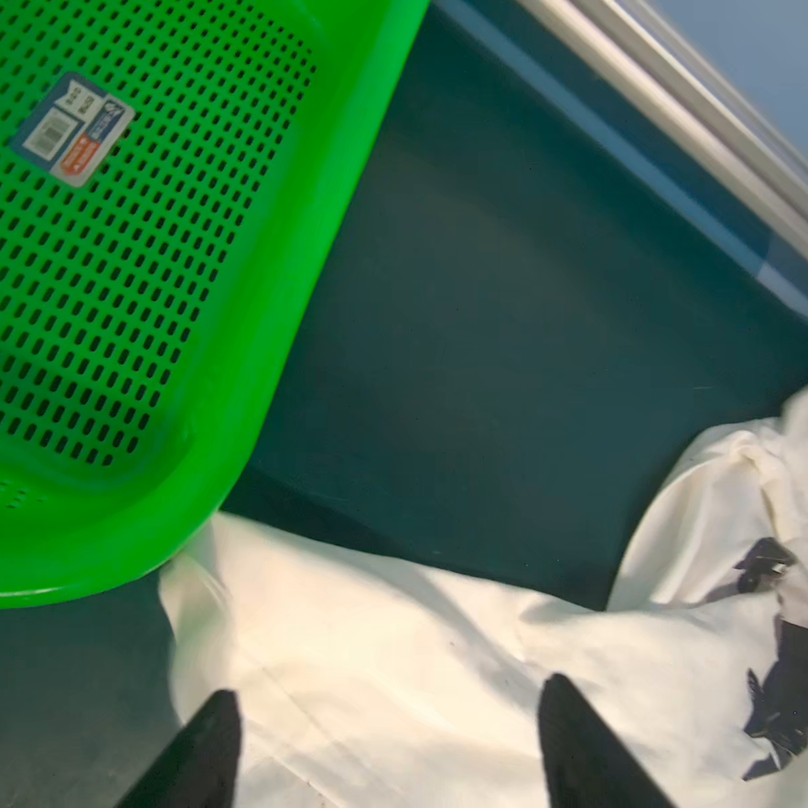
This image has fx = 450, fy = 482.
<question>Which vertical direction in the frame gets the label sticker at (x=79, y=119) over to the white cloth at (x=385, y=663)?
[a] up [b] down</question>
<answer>[b] down</answer>
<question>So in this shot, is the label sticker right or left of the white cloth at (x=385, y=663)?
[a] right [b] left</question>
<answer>[b] left</answer>
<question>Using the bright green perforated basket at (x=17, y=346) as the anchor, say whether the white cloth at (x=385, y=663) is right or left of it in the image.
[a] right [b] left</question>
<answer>[a] right</answer>
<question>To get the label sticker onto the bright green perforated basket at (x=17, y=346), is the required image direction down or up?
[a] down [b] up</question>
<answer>[a] down</answer>
